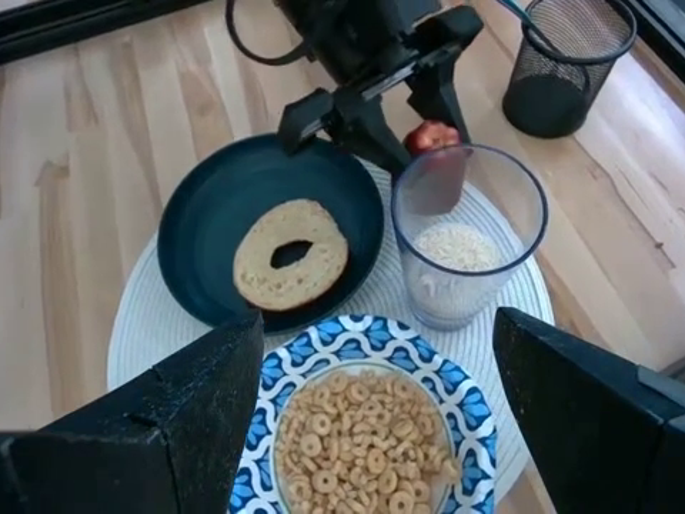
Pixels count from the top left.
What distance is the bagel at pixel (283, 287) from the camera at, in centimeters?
37.9 cm
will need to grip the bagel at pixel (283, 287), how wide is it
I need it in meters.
0.098 m
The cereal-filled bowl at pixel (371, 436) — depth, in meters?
0.333 m
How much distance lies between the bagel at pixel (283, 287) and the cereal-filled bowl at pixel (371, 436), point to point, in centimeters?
13.3 cm
